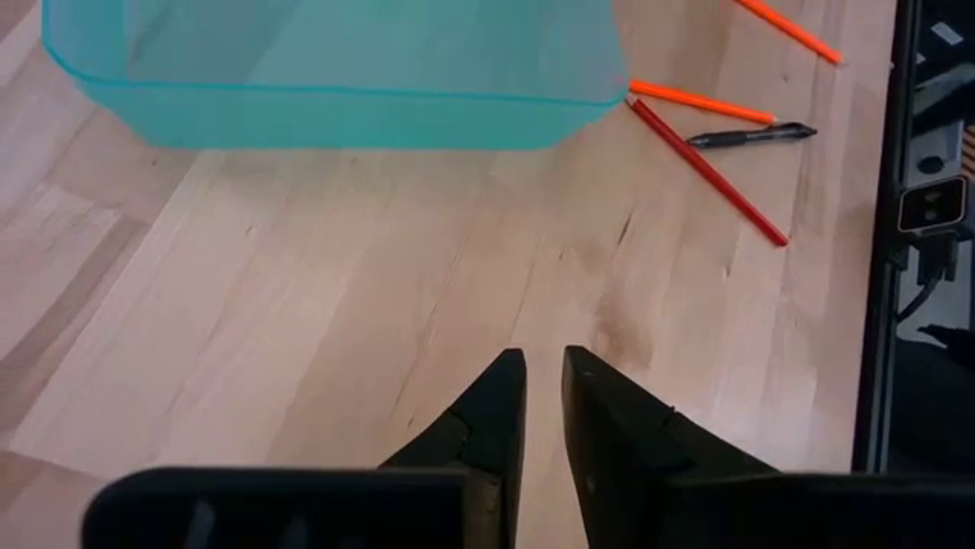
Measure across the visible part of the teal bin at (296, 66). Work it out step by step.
True size ≈ 24.4 cm
Edges: (70, 74), (625, 74)
Apparent size = 625 − 70 = 555 px
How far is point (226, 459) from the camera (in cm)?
22.9
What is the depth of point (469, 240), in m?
0.293
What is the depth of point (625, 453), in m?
0.065
